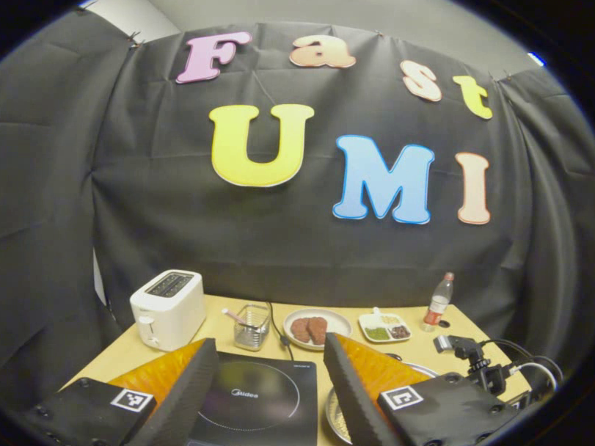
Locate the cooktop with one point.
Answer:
(258, 417)

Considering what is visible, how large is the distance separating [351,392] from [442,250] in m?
0.925

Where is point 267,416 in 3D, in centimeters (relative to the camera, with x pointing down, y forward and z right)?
(39.4, 28.2, -3.7)

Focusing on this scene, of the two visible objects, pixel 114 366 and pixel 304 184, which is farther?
pixel 304 184

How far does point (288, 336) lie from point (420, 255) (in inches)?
23.14

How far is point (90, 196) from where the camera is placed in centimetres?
67.5

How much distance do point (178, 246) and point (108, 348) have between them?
1.670 feet

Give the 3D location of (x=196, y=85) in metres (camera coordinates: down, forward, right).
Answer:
(-0.621, 0.705, -0.361)

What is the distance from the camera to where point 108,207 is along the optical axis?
2.487 feet

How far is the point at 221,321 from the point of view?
2.212 feet

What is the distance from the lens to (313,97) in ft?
2.390

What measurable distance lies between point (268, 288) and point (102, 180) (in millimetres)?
887

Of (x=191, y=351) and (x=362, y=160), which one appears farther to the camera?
(x=362, y=160)

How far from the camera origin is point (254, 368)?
1.390ft

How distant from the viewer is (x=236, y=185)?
2.527ft

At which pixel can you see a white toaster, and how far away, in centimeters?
[167,309], 45.2 centimeters

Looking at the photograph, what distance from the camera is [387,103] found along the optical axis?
72.9cm

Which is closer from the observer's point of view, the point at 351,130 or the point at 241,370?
the point at 241,370

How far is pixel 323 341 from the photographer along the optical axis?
1.981ft
